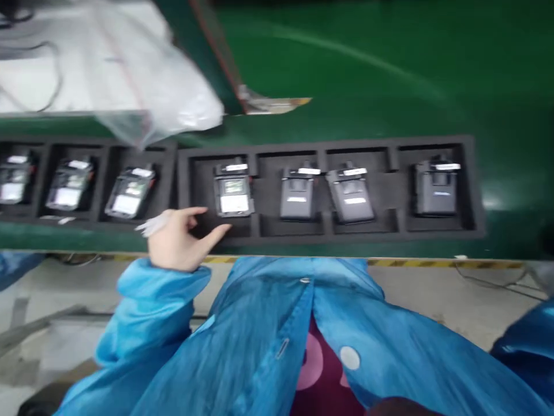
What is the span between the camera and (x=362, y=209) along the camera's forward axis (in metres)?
0.28

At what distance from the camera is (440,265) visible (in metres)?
0.96

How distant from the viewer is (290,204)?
11.50 inches

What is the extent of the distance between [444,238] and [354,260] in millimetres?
195

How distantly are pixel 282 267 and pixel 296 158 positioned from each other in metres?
0.27

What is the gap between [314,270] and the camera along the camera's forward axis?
1.111ft

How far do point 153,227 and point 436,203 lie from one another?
0.42m

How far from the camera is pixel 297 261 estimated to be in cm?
35.3

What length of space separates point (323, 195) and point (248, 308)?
233 millimetres

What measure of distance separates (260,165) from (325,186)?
124mm

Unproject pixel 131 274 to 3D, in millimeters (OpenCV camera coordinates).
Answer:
(-173, 105, 226)

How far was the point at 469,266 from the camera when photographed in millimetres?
950

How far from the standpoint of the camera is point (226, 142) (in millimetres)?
377

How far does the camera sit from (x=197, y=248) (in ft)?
0.83

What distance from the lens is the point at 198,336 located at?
20.0 cm

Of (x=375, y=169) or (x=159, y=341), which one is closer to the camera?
(x=159, y=341)

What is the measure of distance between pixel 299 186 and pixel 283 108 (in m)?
0.21

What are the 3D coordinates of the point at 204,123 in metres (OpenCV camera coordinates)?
(-0.113, -0.175, 0.293)

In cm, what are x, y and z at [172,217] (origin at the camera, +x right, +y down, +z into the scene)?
(-14.2, 1.8, 25.6)
